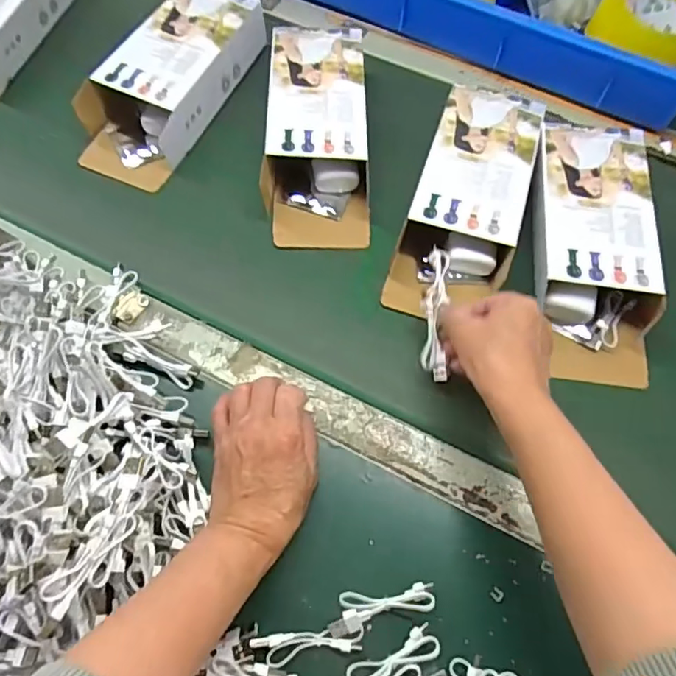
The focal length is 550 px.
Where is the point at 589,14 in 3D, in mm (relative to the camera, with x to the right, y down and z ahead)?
(307, -395, 667)

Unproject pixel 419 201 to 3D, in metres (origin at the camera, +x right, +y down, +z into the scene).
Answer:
(0.074, -0.124, 0.494)

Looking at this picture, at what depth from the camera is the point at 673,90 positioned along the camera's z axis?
0.547 m

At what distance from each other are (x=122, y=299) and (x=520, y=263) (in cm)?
36.5

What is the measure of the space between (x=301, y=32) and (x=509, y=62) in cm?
23.5

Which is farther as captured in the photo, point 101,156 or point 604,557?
point 101,156

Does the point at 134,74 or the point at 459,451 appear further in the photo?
the point at 134,74

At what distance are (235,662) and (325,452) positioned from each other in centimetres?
15.2

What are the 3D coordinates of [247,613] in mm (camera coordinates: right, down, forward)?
(-62, 189, 375)

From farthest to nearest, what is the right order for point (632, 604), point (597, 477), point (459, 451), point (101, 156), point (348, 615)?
point (101, 156), point (459, 451), point (348, 615), point (597, 477), point (632, 604)

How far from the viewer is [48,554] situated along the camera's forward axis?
325 mm

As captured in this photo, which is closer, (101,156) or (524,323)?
(524,323)

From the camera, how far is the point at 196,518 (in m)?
0.387

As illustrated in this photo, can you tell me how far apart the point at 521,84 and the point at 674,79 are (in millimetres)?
154

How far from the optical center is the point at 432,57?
2.121 ft

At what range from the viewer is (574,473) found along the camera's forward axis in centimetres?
32.0

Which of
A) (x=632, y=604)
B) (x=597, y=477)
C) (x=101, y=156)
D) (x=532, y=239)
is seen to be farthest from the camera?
(x=101, y=156)

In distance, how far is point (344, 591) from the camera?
1.257 ft

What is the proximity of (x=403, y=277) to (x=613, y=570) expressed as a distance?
29.6 cm

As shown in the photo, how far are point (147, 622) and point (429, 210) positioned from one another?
14.92 inches

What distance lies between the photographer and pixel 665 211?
55.7cm

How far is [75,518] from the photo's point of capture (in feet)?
1.172

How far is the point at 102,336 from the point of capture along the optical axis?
1.421 ft
